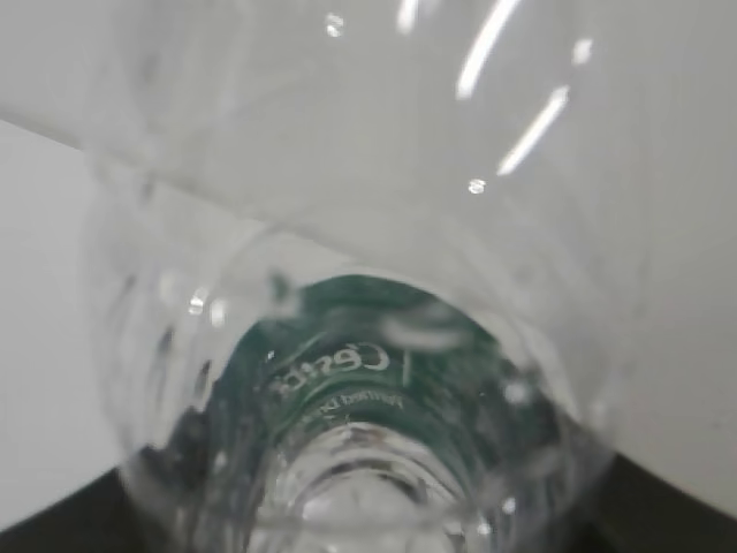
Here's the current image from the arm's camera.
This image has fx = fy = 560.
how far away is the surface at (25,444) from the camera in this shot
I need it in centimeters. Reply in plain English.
The estimated depth of the surface at (25,444) from the camera is 30.9 centimeters.
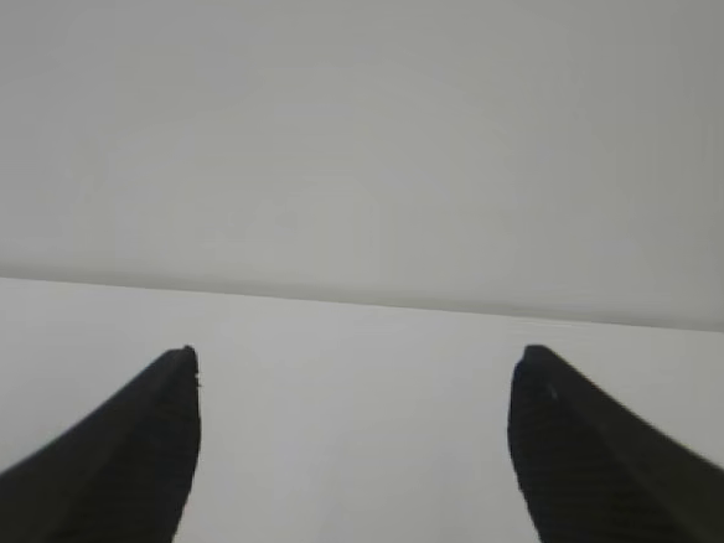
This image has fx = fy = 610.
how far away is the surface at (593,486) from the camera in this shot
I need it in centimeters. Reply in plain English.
The estimated depth of the surface at (593,486) from the camera is 8.7 centimeters.
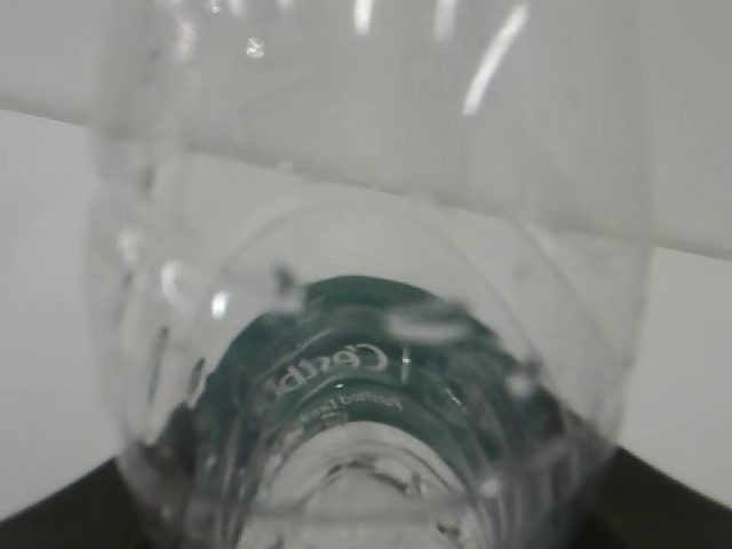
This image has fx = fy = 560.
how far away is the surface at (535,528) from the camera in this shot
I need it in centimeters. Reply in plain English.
The estimated depth of the surface at (535,528) from the camera is 8.3 centimeters.
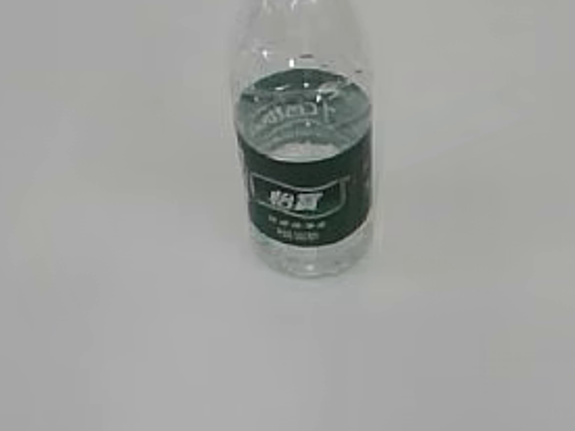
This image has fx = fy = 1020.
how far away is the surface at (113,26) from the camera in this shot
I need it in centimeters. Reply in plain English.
The estimated depth of the surface at (113,26) from the camera is 62.5 centimeters.
